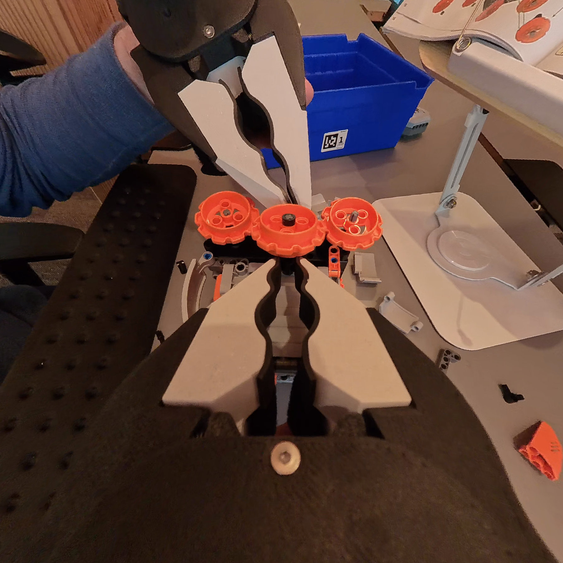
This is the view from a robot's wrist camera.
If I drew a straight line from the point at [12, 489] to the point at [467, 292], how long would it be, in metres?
It comes to 0.415 metres.
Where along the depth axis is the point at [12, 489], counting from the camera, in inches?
Somewhere near 6.5 inches.
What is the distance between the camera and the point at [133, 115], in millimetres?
I'd estimate 250 millimetres.
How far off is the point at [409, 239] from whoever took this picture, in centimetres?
Depth: 32.0 centimetres.
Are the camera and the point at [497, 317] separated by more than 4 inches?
Yes.
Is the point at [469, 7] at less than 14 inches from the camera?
Yes.
